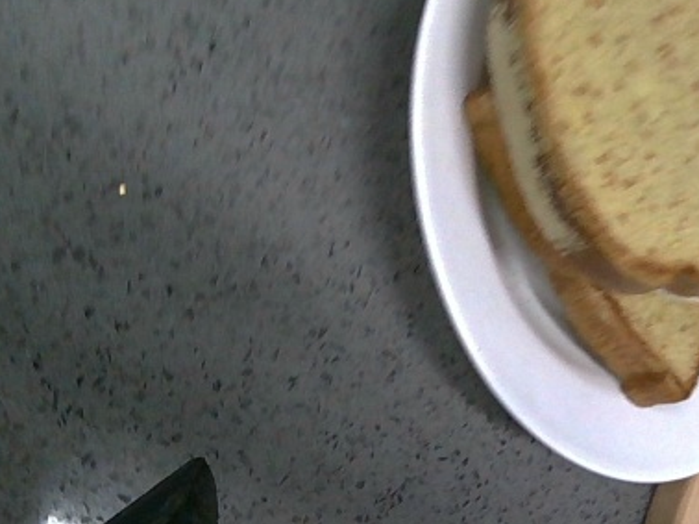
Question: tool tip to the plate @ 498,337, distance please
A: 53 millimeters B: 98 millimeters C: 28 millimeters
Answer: B

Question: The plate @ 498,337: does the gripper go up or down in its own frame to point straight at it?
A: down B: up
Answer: A

